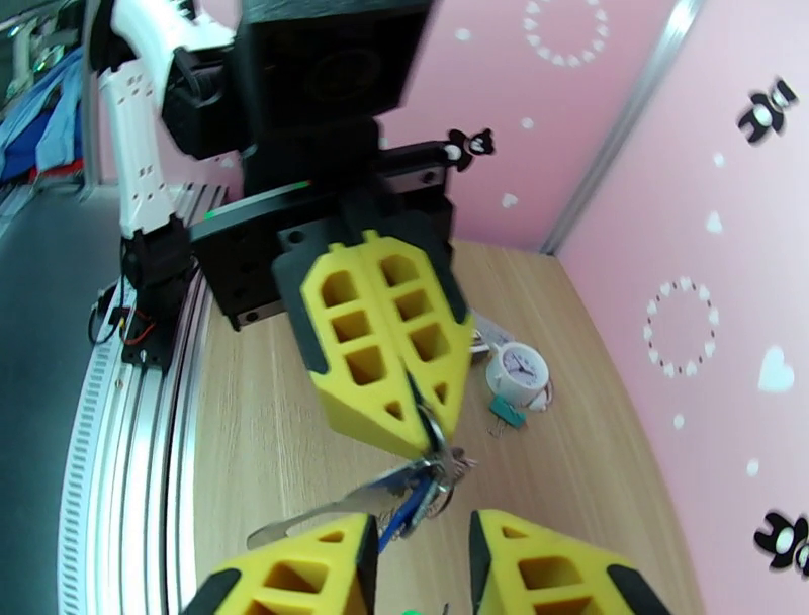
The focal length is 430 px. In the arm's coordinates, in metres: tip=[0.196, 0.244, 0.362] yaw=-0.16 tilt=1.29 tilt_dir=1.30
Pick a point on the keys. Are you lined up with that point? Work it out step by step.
Keys: pixel (438, 473)
Spot straight below the gripper: (295, 612)
Offset right in the image ~ 0.008 m
Offset up in the image ~ 0.021 m
Image right, in the arm's axes = (cos(yaw), sin(yaw)) = (cos(-0.16), sin(-0.16)) = (0.987, -0.159)
Image up, in the arm's axes = (-sin(yaw), cos(yaw)) = (0.159, 0.987)
Move = offset right * image right + offset up * image up = 0.008 * (0.987, -0.159) + 0.021 * (0.159, 0.987) = (0.011, 0.019) m
Goal = tip + move = (0.196, 0.244) + (0.011, 0.019) = (0.207, 0.263) m
Distance to move = sqrt(0.011**2 + 0.019**2) = 0.022 m
Lined up (within 0.02 m)? 0.022 >= 0.02, so no
